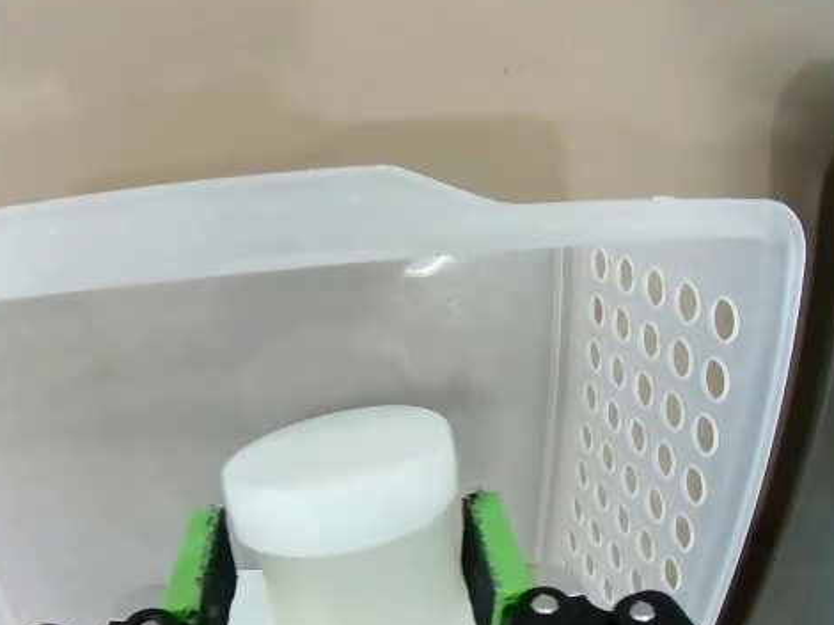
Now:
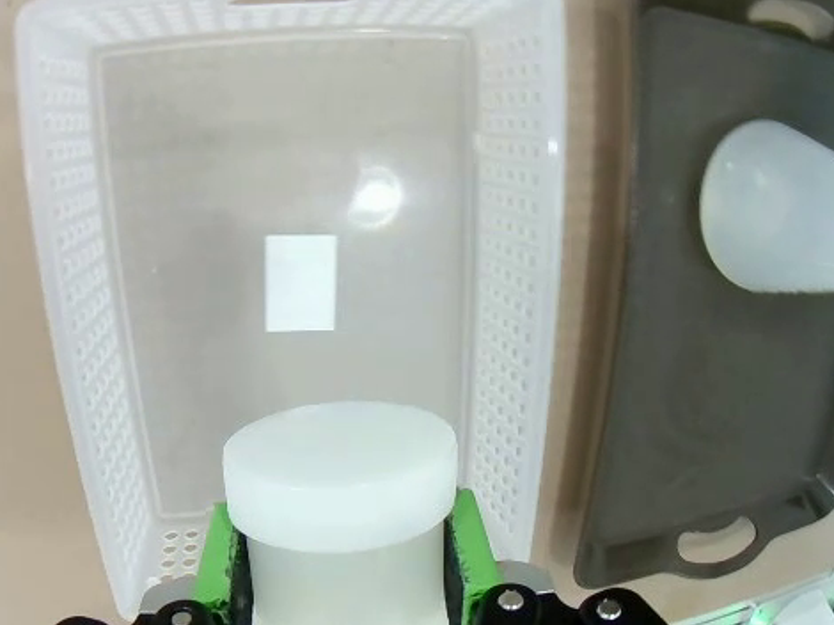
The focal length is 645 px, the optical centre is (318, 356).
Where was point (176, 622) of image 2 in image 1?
on the gripper
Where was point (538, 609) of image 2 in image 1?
on the gripper
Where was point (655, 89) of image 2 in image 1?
out of view
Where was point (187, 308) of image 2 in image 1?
out of view
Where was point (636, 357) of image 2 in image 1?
out of view
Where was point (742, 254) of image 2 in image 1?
out of view
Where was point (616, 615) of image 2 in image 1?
on the gripper
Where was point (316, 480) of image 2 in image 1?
moved
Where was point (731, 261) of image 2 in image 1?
out of view
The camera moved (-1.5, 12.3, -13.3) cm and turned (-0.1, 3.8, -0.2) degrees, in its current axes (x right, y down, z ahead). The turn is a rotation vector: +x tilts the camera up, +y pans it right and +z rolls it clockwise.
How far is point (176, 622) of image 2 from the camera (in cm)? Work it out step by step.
In image 1: it moves with the camera, so can't triangulate
Depth ≈ 10.6 cm
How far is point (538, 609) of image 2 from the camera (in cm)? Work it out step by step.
In image 1: it moves with the camera, so can't triangulate
Depth ≈ 10.3 cm
